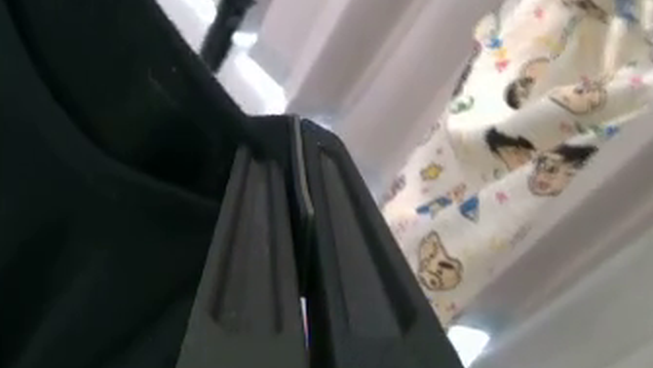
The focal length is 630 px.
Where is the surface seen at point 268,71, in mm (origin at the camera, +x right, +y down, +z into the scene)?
(-152, -292, 1614)

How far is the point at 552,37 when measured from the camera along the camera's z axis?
534mm

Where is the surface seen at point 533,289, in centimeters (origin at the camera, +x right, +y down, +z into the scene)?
(35.0, 17.9, 115.9)

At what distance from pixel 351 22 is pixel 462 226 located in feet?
3.11

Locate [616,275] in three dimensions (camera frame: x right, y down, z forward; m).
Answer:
(0.437, 0.138, 1.041)

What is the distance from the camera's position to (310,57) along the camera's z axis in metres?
1.46

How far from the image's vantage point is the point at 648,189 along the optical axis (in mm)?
986

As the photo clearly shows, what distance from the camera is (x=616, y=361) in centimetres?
107.2

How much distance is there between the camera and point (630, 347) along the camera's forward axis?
1.05 meters

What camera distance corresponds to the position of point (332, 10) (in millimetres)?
1399

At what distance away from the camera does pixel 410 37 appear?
1.29m

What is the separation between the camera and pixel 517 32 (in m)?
0.59

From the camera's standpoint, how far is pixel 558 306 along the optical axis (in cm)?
112.5
